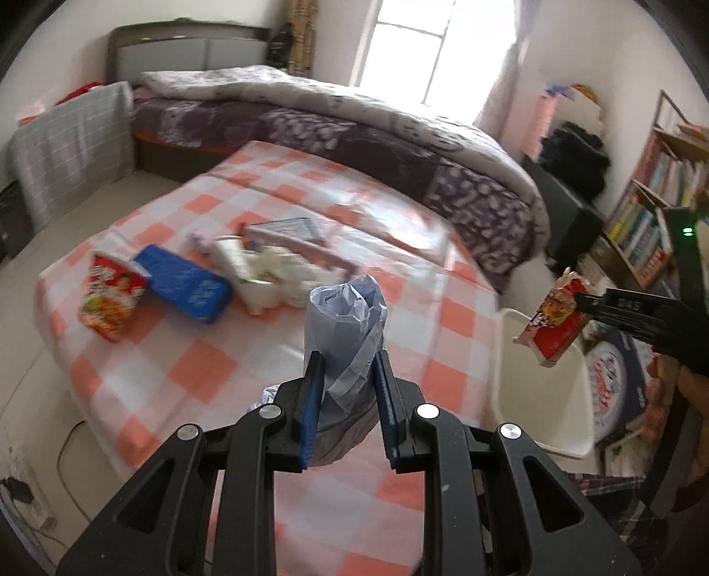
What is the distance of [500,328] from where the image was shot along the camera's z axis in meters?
0.356

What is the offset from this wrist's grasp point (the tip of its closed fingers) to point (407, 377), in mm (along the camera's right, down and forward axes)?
(62, 55, 148)

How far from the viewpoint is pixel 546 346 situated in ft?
0.719

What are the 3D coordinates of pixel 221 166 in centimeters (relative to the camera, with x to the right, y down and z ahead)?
(-30.7, -30.6, 55.5)

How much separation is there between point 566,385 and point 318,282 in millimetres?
473

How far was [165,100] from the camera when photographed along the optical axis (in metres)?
0.803

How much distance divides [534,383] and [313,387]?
53.4 cm

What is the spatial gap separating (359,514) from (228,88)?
1.219 m

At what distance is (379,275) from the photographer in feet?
1.251

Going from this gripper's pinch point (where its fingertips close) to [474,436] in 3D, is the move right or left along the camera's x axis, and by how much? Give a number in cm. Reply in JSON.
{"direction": "right", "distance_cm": 3.9}

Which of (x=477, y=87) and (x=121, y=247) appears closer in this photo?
(x=121, y=247)

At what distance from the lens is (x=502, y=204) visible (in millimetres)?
561

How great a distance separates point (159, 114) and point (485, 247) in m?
1.308

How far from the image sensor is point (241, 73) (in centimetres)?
124.1

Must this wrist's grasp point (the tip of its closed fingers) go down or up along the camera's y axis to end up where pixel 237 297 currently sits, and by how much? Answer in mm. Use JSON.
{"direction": "up", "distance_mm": 30}

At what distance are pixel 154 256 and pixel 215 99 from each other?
904mm

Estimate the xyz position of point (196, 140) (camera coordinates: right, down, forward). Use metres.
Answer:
(-0.548, -0.550, 0.753)

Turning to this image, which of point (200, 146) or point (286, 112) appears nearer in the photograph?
point (286, 112)

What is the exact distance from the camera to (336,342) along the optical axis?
11.0 cm

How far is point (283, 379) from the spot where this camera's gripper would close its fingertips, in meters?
0.142

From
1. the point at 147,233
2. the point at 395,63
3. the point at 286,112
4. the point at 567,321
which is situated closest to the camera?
the point at 567,321

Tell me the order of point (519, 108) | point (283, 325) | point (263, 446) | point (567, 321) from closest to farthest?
point (263, 446) < point (567, 321) < point (283, 325) < point (519, 108)

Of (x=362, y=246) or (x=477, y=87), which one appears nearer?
(x=362, y=246)

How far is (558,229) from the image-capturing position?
106.6 cm

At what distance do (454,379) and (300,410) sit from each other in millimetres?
257

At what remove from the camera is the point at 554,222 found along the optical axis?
113.0 centimetres

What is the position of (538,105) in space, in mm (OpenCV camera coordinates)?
(1666, -1656, 1518)
